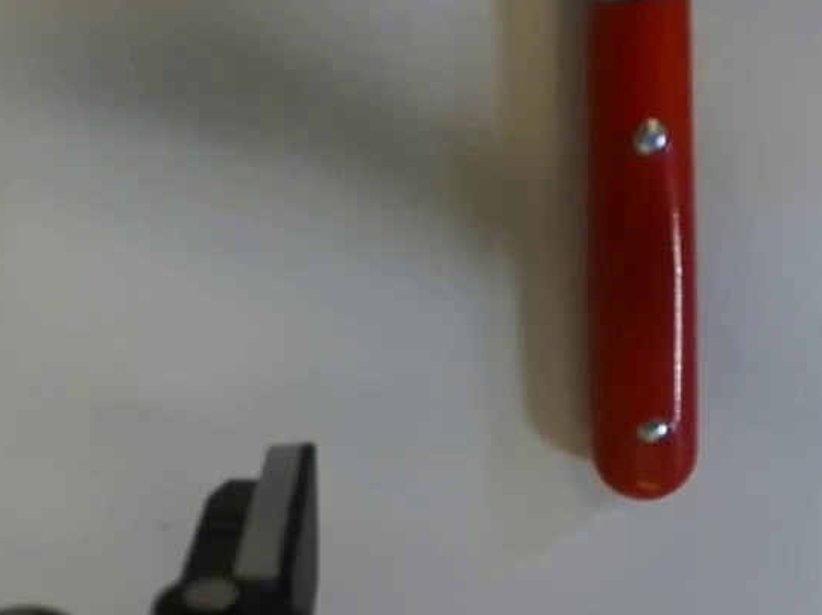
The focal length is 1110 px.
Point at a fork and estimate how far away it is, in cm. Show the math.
Pixel: (646, 257)
Edge pixels: (586, 157), (694, 156)
Span in pixels = sqrt((694 - 586)^2 + (157 - 156)^2) = 108 px
Real span ≈ 1.6 cm
Distance from the camera = focal length * real span / span in pixels = 1110 * 1.6 / 108 = 16.4 cm
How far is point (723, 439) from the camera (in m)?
0.204
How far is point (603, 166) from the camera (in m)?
0.169
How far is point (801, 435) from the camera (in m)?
0.205
